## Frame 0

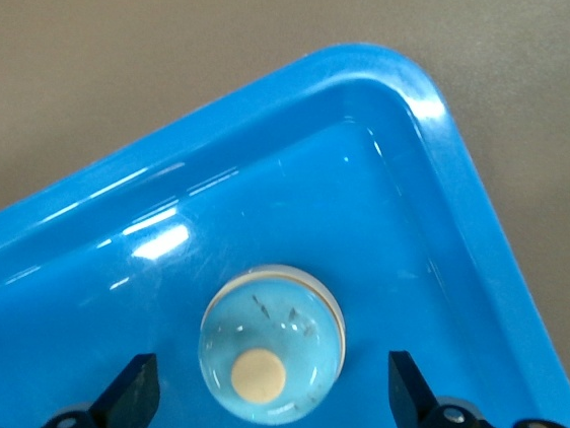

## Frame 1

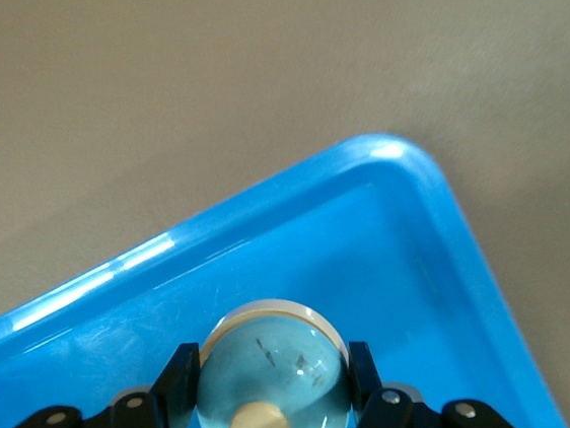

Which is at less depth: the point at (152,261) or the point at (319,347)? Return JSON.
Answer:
{"result": "point at (319,347)"}
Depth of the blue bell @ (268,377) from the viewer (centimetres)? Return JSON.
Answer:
{"result_cm": 13.3}
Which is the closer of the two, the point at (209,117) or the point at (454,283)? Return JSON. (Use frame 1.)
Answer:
{"result": "point at (454,283)"}
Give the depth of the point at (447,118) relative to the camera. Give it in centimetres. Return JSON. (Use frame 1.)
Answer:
{"result_cm": 21.8}
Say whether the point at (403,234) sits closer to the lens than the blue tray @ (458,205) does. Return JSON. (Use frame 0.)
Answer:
{"result": false}
